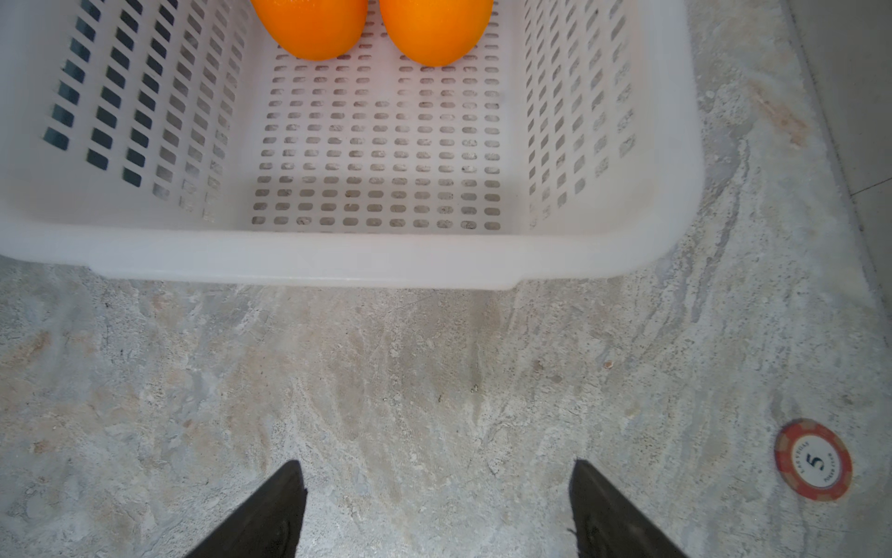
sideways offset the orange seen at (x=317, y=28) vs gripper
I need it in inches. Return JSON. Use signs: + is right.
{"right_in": -3.0}
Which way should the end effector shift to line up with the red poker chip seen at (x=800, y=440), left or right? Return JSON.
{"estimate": "right"}
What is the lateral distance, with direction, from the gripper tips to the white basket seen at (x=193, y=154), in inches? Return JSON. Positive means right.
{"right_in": -5.8}
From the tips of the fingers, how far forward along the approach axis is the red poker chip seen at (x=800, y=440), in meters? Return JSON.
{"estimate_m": 0.069}
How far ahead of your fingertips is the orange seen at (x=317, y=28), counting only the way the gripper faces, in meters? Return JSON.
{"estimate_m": 0.189}
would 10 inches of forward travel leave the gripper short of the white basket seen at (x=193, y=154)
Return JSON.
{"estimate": false}
